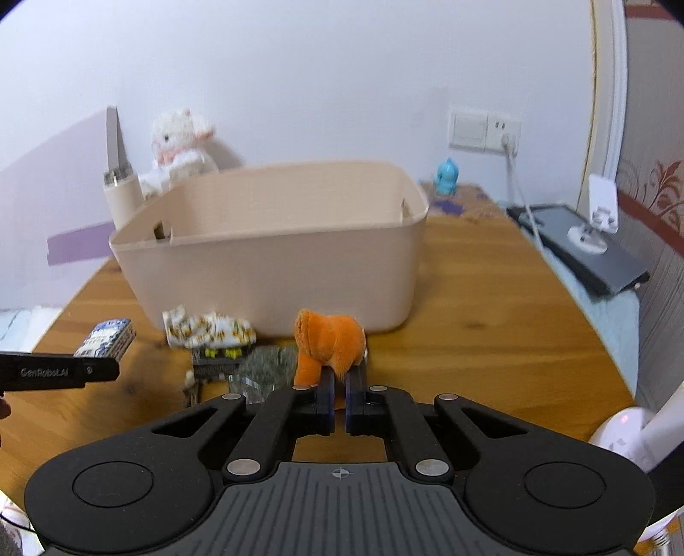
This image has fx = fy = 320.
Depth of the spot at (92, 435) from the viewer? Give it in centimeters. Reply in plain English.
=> Depth: 20.4cm.
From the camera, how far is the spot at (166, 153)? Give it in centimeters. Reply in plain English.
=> Roughly 52.7cm from the viewpoint.
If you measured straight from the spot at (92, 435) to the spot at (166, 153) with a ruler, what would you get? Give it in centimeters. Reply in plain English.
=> It comes to 54.3cm.
